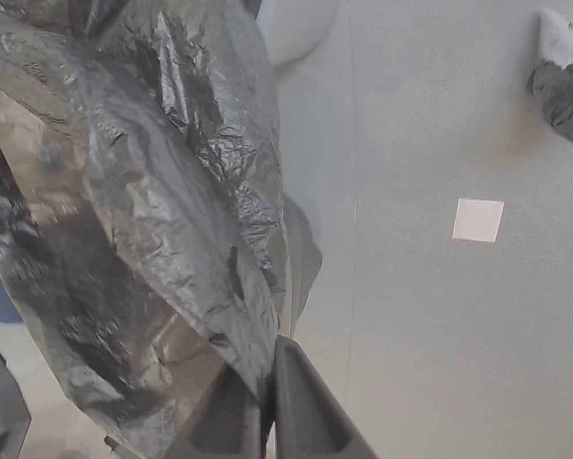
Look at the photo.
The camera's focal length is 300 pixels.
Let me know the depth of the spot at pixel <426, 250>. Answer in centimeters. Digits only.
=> 47.0
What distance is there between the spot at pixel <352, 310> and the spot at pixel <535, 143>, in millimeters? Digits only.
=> 438
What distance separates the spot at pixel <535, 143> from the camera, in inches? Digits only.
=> 12.5
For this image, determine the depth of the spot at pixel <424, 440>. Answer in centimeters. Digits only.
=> 72.3
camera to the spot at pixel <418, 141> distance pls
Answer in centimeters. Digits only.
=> 38.3
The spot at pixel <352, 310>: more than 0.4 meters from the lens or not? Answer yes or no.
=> yes
